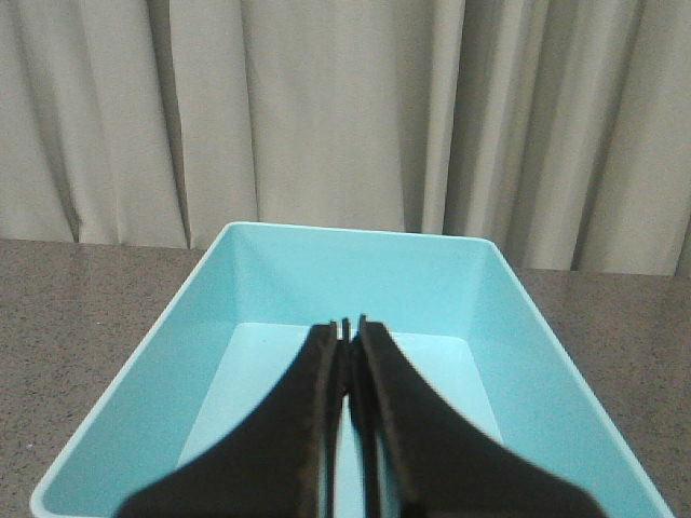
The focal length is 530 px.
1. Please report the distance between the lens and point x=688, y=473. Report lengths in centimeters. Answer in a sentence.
The z-distance from the camera to point x=688, y=473 is 36.4 cm.
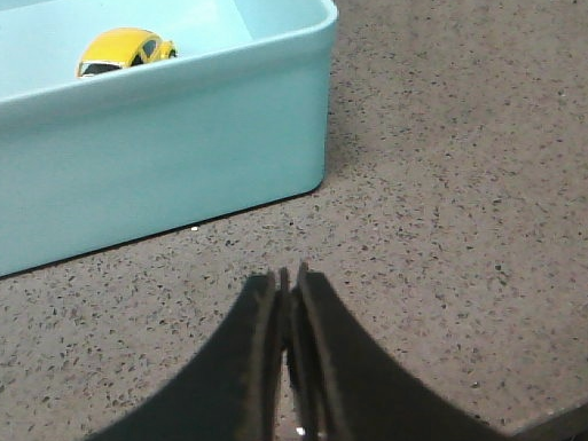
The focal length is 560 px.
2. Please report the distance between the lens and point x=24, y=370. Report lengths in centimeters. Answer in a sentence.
The z-distance from the camera to point x=24, y=370 is 24.9 cm.
